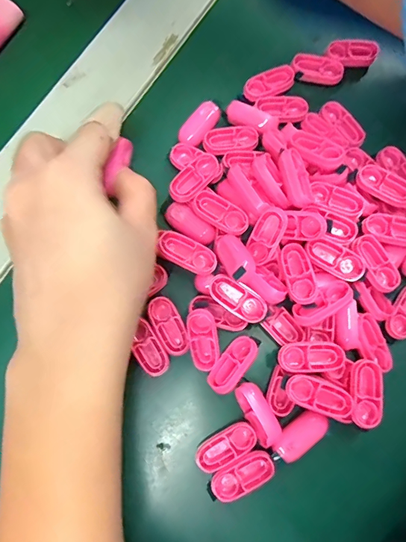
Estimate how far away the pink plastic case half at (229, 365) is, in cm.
22.7
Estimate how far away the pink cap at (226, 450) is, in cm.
22.0
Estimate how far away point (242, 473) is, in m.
0.214
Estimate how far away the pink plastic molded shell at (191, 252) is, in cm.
23.5
